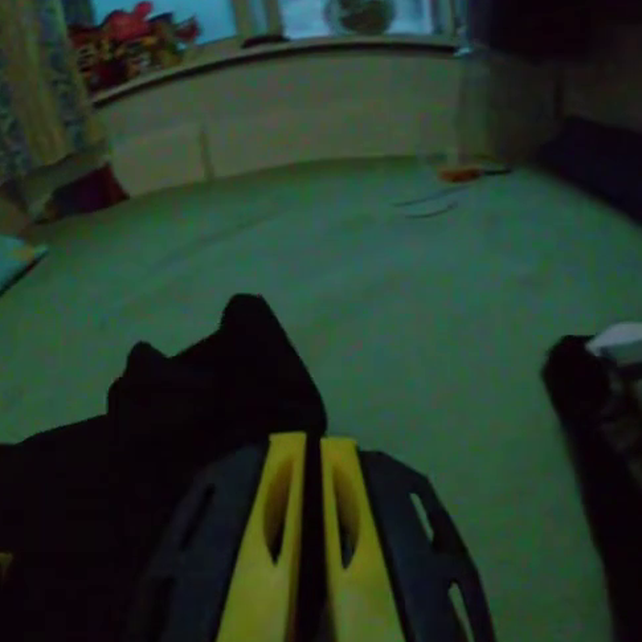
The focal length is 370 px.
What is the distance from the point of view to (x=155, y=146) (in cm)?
302.5

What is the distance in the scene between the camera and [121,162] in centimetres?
305.2

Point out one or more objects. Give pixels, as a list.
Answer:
- black short sleeve [216,389]

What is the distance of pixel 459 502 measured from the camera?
0.46m

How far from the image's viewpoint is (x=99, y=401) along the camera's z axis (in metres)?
0.75
